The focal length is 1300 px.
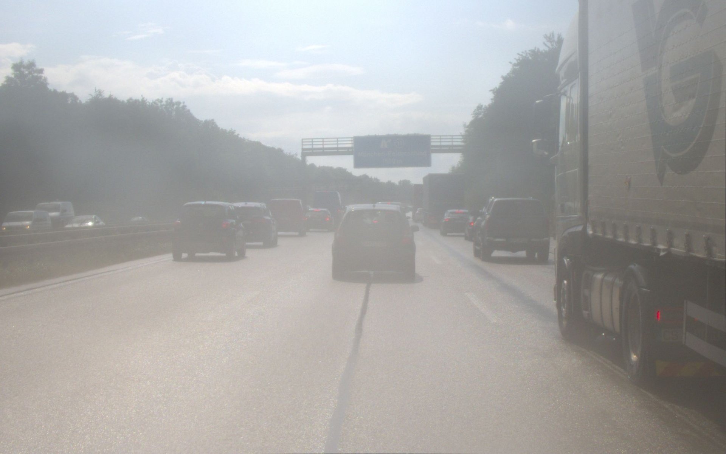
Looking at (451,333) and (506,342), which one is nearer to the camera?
(506,342)

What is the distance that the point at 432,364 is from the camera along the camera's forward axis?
41.7 feet

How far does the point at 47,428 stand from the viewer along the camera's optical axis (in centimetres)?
886

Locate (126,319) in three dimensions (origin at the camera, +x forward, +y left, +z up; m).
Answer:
(17.29, 3.13, -1.28)

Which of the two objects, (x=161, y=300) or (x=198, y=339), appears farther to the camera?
(x=161, y=300)

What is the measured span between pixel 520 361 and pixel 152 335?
469cm

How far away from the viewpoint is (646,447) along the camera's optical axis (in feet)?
27.2

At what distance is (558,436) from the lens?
8604 mm

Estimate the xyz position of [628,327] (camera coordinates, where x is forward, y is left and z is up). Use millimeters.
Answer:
(11829, -2448, -947)

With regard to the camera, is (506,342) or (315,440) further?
(506,342)

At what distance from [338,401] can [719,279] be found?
131 inches

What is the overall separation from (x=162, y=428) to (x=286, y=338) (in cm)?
603

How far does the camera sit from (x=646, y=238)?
10.7 metres

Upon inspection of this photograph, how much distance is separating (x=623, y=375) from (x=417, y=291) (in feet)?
44.3

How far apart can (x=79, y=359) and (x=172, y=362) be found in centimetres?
104

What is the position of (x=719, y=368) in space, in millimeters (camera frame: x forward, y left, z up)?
(9968, -2759, -1118)

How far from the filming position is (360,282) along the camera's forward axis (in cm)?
2643

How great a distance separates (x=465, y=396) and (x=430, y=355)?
2800 millimetres

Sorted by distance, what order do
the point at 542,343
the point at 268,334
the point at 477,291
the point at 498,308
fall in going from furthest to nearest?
the point at 477,291, the point at 498,308, the point at 268,334, the point at 542,343

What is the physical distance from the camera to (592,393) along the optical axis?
10.7 m

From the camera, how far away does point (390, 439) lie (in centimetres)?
863

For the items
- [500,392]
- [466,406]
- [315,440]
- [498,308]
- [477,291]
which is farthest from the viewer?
[477,291]

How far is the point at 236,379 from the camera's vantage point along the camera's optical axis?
38.0ft
